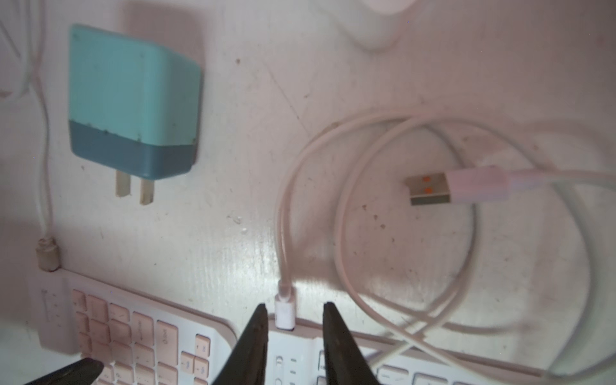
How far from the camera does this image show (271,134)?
0.096 m

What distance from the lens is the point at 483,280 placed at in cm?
9.2

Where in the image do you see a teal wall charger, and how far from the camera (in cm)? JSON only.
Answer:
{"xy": [133, 100], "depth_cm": 7.8}

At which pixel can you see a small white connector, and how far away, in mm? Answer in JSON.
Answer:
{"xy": [284, 313], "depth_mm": 111}

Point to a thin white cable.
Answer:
(340, 233)

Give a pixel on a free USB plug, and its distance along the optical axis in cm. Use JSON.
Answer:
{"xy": [430, 188], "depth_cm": 8.7}

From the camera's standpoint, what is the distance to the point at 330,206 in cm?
9.9

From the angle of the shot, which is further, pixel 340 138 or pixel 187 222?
pixel 187 222

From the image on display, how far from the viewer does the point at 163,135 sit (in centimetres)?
8.3

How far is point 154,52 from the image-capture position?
0.242 ft

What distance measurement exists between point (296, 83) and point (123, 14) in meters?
0.085

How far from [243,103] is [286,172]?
34 mm

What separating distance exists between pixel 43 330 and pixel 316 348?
0.202m

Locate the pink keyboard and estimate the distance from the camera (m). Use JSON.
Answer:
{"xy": [133, 336], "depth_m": 0.138}

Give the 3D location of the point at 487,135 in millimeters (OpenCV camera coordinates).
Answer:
(71, -20, 80)

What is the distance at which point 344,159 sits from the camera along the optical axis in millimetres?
93

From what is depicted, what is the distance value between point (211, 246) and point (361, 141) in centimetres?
9.1

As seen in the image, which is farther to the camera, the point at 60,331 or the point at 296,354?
the point at 60,331

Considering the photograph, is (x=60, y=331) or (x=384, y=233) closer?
(x=384, y=233)

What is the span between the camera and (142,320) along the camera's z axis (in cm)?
13.3

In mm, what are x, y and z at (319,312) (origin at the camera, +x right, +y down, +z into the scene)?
(11, 59, 113)

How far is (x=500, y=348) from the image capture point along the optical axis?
98 mm
